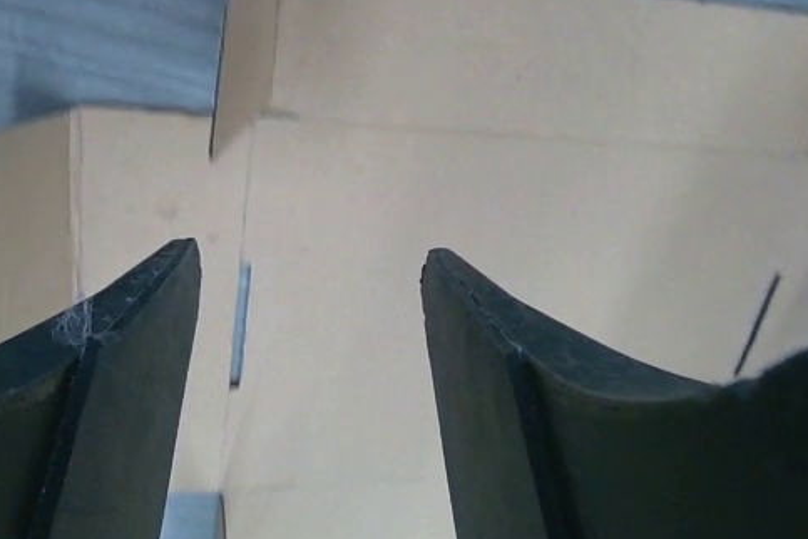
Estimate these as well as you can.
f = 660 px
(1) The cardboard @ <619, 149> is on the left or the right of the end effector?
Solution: Right.
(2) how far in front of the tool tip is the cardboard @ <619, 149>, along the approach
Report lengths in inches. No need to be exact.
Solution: 4 in.
